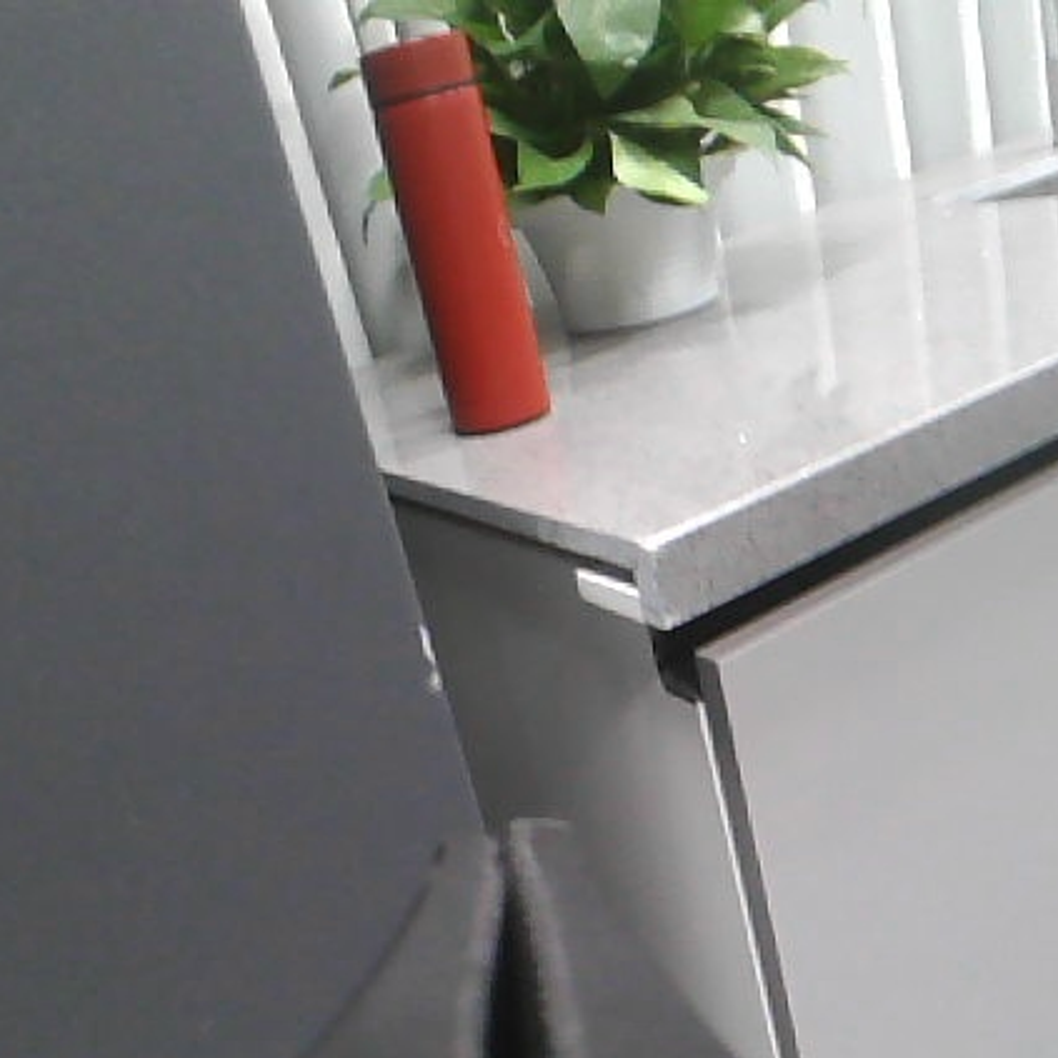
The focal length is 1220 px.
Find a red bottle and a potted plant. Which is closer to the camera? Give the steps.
Red bottle: pixel (453, 226), depth: about 81.0 cm
Potted plant: pixel (611, 138), depth: about 93.2 cm
Depths: 81.0 < 93.2
Answer: red bottle
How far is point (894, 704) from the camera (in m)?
0.698
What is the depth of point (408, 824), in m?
0.477
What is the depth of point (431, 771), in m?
0.480
